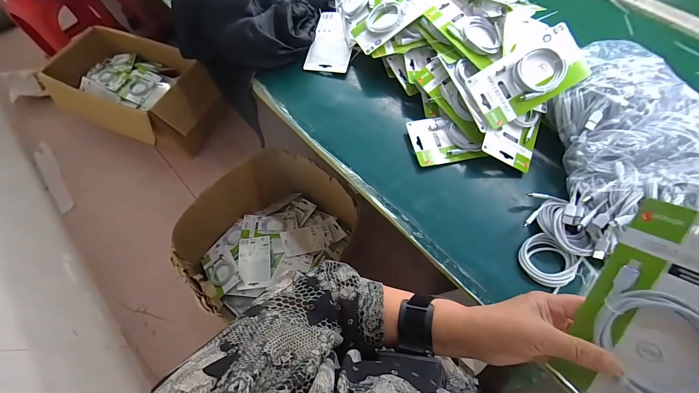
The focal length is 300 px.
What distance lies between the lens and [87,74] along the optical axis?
134.6cm

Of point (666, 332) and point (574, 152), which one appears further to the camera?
point (574, 152)

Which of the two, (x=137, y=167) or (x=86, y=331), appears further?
(x=137, y=167)

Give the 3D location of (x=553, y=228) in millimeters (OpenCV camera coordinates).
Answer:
(319, 50, 464)

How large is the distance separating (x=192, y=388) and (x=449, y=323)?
23.8 centimetres

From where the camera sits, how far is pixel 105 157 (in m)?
1.443

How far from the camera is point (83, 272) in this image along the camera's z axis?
1.193 meters

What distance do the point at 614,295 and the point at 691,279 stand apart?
50mm

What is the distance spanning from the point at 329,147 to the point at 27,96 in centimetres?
207.7

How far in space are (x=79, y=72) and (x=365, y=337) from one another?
1.753 metres

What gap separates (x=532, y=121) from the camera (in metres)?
0.542

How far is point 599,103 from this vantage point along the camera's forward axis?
0.480 m

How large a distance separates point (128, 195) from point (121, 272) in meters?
0.358

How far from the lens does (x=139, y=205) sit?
1.375m

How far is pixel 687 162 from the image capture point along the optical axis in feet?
1.378

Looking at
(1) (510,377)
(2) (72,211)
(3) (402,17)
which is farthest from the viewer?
(2) (72,211)

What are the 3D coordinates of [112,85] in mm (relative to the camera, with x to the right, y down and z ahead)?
(-1054, -492, 1320)

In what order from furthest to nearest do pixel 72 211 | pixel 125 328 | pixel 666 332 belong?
1. pixel 72 211
2. pixel 125 328
3. pixel 666 332

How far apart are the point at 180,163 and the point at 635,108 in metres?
1.619

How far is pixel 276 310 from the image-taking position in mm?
289

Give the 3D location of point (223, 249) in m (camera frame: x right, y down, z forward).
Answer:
(-0.426, 0.179, 1.003)

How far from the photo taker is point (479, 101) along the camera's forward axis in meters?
0.520

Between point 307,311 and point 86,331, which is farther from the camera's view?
point 86,331
